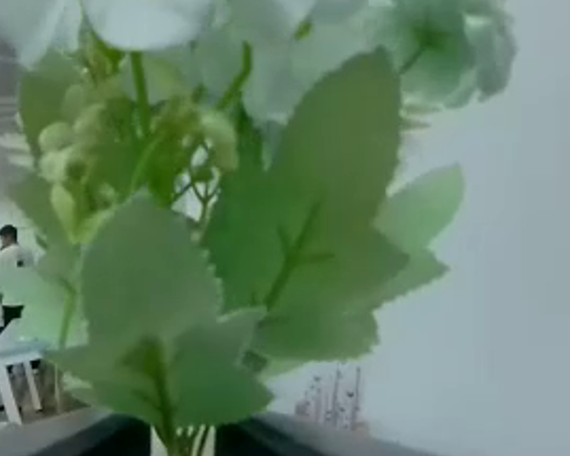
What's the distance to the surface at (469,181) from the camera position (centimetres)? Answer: 40.1 centimetres
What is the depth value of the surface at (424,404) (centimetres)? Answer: 38.6 centimetres
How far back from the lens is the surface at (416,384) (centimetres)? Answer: 40.0 centimetres
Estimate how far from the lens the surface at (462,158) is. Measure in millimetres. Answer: 403 millimetres
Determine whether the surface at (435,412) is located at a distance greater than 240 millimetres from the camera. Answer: Yes
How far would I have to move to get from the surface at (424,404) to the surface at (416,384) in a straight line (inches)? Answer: 1.1 inches
